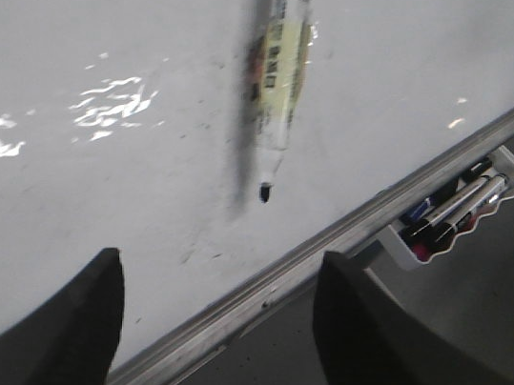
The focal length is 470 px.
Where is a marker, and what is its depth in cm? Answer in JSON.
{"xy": [287, 32], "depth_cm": 21.0}
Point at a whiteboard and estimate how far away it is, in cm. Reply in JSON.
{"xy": [134, 28], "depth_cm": 19.7}
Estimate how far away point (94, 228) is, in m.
0.197
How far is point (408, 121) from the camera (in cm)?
29.7
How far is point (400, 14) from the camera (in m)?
0.282
